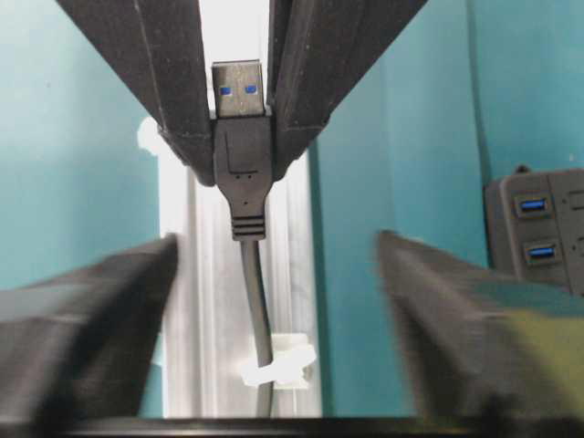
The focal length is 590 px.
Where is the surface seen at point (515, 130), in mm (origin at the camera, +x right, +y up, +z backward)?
(109, 47, -285)

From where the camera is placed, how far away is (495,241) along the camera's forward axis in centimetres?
26.9

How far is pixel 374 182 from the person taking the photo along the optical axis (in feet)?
0.890

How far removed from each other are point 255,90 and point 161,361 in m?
0.130

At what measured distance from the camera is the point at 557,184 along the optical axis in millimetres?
262

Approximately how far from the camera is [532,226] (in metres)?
0.258

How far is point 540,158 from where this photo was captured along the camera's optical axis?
286 millimetres

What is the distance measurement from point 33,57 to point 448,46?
0.191 m

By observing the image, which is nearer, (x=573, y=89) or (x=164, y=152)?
(x=164, y=152)

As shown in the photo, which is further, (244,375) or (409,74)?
(409,74)

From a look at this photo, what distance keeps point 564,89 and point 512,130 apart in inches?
1.40

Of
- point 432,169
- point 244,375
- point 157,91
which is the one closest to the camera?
point 157,91

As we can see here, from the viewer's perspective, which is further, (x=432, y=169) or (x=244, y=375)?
(x=432, y=169)

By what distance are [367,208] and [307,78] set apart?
0.444 feet

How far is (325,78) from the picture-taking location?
0.459ft

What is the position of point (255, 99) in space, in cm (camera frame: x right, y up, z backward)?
(-0.9, 3.5, -16.4)

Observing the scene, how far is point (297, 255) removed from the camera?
246mm

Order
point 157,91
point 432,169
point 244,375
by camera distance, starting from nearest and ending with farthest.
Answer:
point 157,91 < point 244,375 < point 432,169

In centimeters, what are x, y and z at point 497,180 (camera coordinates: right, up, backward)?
(9.4, 2.1, -26.6)

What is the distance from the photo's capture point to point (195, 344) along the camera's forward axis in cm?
24.1

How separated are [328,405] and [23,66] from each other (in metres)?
0.197

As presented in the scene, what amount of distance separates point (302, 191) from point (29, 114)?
12.2 centimetres

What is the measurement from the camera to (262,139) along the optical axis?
0.169 m
